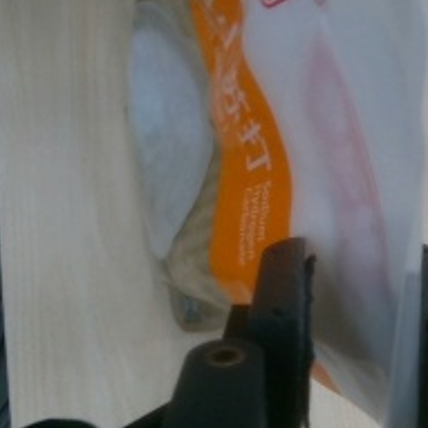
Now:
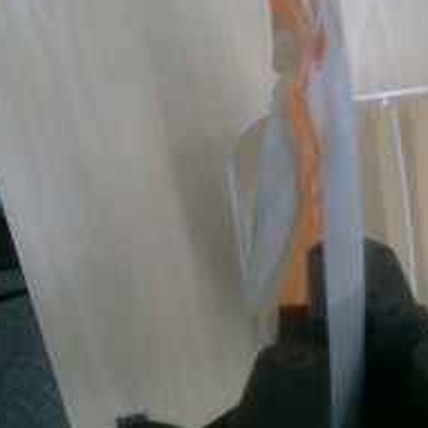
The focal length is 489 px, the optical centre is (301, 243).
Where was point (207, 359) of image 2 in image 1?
out of view
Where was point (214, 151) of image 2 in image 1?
out of view
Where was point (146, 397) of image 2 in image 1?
out of view
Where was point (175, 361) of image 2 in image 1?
out of view
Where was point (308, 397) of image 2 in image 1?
on the gripper
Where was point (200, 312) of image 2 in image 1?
out of view
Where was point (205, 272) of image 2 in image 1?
out of view
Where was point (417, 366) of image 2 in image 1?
on the gripper
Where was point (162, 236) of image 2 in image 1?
out of view
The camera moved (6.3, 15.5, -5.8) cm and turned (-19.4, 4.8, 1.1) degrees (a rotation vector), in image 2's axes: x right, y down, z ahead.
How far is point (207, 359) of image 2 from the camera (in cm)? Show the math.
Match in image 1: out of view, so can't triangulate
Estimated depth ≈ 34.0 cm
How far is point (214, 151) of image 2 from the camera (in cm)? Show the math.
Match in image 1: out of view, so can't triangulate
Estimated depth ≈ 31.6 cm
